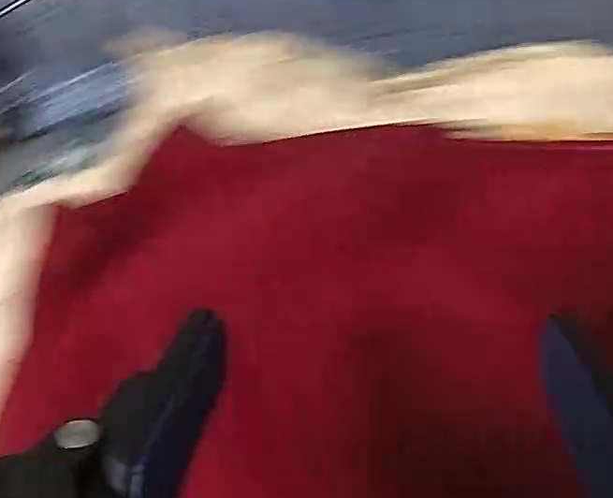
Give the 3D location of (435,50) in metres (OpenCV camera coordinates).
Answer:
(0.055, -0.084, 0.230)

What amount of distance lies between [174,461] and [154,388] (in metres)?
0.012

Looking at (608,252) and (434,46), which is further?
(434,46)

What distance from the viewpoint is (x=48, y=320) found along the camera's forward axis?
0.732ft

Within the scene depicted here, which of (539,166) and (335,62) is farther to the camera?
(335,62)

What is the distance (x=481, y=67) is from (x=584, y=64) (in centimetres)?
4.7

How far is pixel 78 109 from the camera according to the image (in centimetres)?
37.2

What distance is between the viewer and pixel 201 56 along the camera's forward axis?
0.285m

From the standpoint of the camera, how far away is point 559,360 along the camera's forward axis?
0.097m

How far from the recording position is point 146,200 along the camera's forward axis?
24.0cm

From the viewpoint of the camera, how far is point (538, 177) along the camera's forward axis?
7.41 inches

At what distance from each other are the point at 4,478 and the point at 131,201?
0.181 m

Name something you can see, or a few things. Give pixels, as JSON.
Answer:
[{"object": "red garment", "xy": [461, 294]}]

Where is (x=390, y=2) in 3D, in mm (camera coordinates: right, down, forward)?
(34, -102, 222)

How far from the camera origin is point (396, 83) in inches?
9.96

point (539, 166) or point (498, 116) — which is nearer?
point (539, 166)

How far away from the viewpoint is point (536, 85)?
8.36 inches

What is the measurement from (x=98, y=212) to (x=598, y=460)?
21.8 centimetres
